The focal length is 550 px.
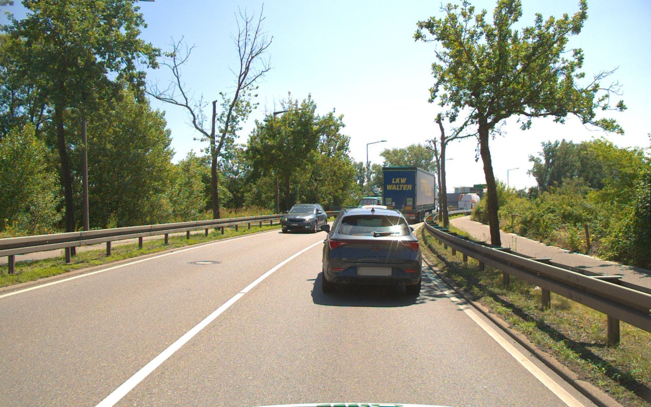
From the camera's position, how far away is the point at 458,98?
44.1 feet

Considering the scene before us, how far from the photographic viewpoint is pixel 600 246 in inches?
586

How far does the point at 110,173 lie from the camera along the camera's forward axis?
27953mm

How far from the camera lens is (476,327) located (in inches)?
270

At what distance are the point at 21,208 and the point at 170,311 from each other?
18.0m

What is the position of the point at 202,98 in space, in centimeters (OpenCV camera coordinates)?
(-592, -448, 2521)

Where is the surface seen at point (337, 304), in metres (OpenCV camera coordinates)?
(0.10, 1.53, 8.44)

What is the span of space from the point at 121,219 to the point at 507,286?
70.9 ft

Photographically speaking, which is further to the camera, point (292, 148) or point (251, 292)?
point (292, 148)

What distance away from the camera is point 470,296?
8.99m

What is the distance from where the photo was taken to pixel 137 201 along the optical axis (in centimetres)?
2834

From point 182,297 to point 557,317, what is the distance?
5.64 metres

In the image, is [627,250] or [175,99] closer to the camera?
[627,250]

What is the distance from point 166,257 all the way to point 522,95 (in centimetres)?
1020

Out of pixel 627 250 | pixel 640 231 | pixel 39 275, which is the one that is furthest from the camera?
pixel 627 250

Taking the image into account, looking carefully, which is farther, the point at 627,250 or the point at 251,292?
the point at 627,250

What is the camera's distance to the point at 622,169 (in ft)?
54.4

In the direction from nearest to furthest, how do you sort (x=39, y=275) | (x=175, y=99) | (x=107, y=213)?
1. (x=39, y=275)
2. (x=175, y=99)
3. (x=107, y=213)

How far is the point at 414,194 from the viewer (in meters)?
39.7

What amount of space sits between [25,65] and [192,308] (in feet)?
32.1

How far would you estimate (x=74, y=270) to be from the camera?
11451mm

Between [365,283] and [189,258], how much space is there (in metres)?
7.59

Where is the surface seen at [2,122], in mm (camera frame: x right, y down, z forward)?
(-21425, -4821, 35690)
